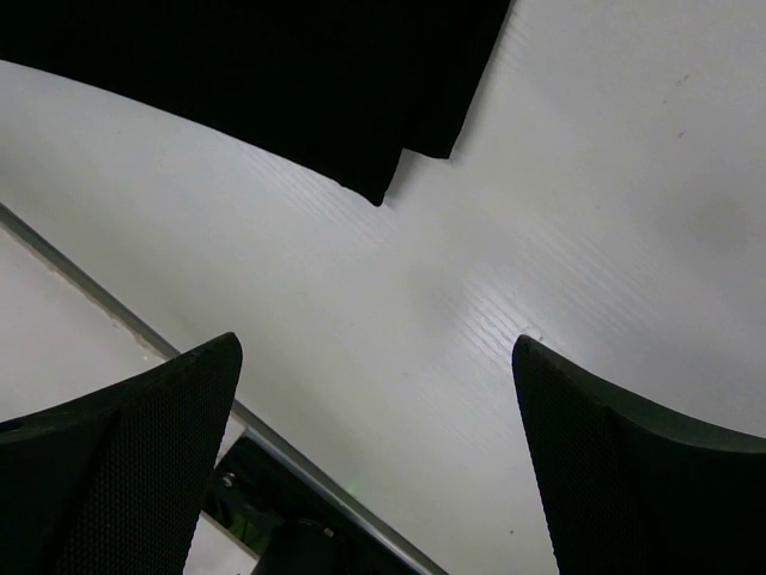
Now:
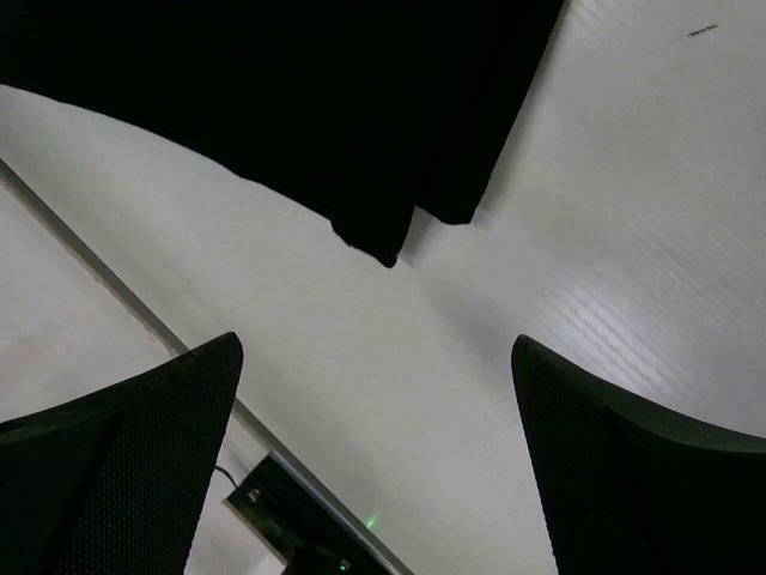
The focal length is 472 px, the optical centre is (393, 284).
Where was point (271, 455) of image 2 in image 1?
[247, 434]
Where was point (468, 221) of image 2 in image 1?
[447, 156]
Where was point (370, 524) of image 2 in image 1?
[351, 489]
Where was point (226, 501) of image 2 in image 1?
hidden
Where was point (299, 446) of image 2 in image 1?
[278, 417]
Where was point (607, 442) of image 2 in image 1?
on the gripper
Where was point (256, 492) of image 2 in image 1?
[231, 476]
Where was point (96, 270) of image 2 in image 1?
[53, 259]
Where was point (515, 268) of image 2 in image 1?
[486, 198]
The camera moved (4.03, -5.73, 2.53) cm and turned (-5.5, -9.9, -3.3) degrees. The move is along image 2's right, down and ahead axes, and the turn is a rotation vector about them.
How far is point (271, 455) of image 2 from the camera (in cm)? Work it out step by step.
In image 1: (247, 434)
Lens distortion: small
With the camera's turn undone = (247, 434) rotated by (5.5, 9.9, 3.3) degrees = (329, 375)
Parallax in y = 375 − 455 = -80 px
Pixels from centre = 375 − 284 = 91 px
Depth = (focal length × move down − pixels from centre × move ahead) ÷ parallax = (472 × (-5.73) − 91 × 2.53) ÷ (-80) = (-2704.56 − 230.23) ÷ (-80) = -2934.79 ÷ (-80) = 36.7 cm
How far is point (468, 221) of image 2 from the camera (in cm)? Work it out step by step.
In image 1: (447, 156)
Lens distortion: small
With the camera's turn undone = (447, 156) rotated by (5.5, 9.9, 3.3) degrees = (545, 106)
Parallax in y = 106 − 221 = -115 px
Pixels from centre = 106 − 284 = -178 px
Depth = (focal length × move down − pixels from centre × move ahead) ÷ parallax = (472 × (-5.73) − (-178) × 2.53) ÷ (-115) = (-2704.56 − (-450.34)) ÷ (-115) = -2254.22 ÷ (-115) = 19.6 cm
